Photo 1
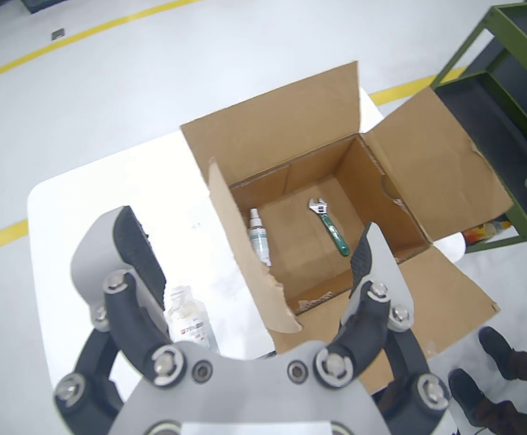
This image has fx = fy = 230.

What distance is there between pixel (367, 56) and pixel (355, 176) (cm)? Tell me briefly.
Just about 162.6 cm.
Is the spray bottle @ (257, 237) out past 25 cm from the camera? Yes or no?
Yes.
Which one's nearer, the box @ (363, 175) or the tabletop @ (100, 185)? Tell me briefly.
The box is nearer.
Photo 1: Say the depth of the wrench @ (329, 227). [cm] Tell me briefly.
52.9 cm, roughly.
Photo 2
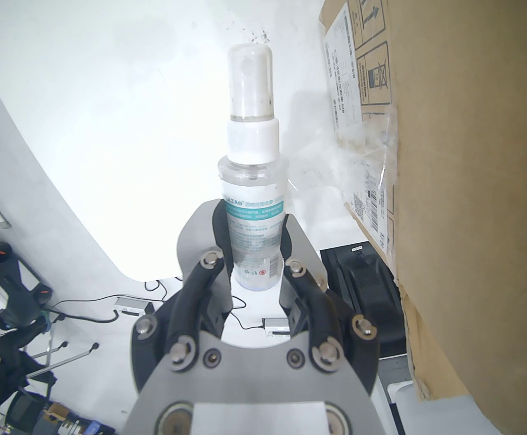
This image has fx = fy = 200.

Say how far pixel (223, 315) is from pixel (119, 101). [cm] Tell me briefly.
31.8 cm
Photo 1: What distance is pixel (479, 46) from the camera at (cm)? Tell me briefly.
Depth: 189.7 cm.
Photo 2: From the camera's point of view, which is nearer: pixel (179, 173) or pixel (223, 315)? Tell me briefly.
The nearer one is pixel (223, 315).
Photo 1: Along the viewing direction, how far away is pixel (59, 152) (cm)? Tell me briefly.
Around 124.4 cm.
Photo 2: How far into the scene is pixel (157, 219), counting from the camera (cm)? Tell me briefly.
That's 35.1 cm.
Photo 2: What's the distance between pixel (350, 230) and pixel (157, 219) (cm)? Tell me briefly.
Roughly 33.9 cm.
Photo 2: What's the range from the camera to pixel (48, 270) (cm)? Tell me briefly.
Roughly 136.3 cm from the viewpoint.
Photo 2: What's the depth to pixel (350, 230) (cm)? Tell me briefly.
32.9 cm, roughly.
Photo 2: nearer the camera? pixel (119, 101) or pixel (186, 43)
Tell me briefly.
Pixel (186, 43), I think.
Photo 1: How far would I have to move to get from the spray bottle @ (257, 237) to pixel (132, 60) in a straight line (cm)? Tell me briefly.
176.8 cm or so.
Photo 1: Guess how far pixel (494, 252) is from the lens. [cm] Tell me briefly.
It's roughly 117.8 cm from the lens.
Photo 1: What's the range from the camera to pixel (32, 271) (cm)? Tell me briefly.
Maybe 103.9 cm.
